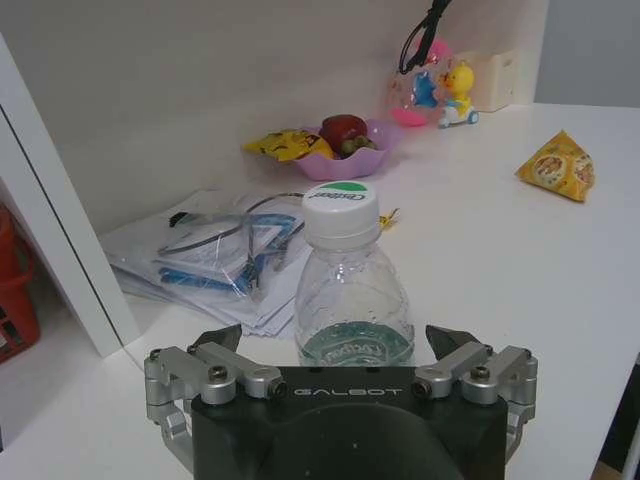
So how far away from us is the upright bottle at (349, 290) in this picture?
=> approximately 16.9 cm
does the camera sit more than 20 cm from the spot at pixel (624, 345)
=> yes
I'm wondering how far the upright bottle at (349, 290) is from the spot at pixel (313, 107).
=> approximately 64.9 cm
